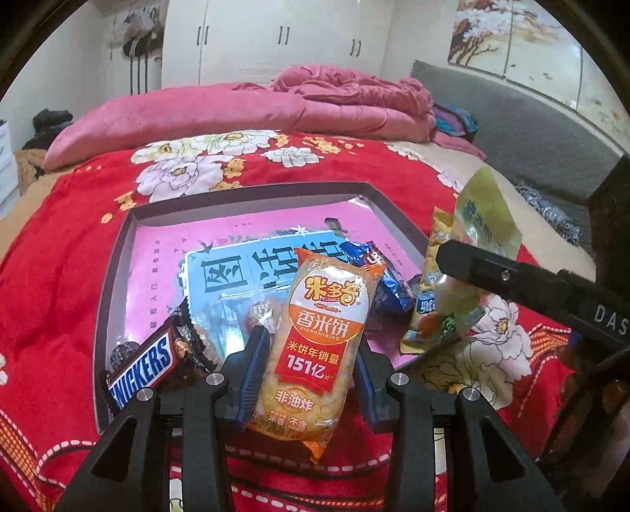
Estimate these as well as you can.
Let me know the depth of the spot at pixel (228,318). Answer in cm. 17.7 centimeters, roughly.
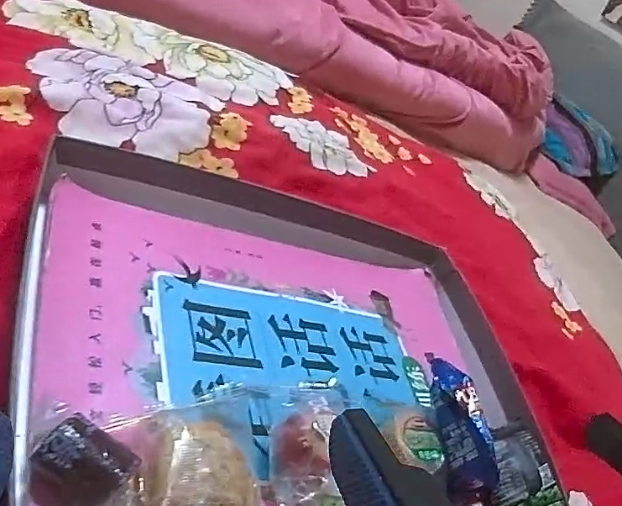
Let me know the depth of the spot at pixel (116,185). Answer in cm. 27.7 centimeters, roughly.
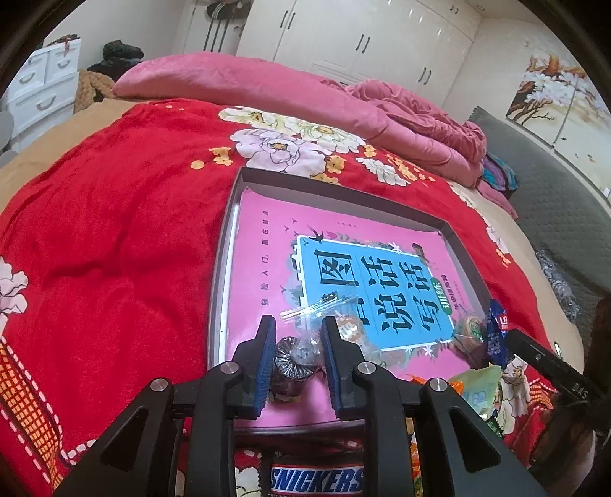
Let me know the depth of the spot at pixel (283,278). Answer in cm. 18.8 centimeters, roughly.
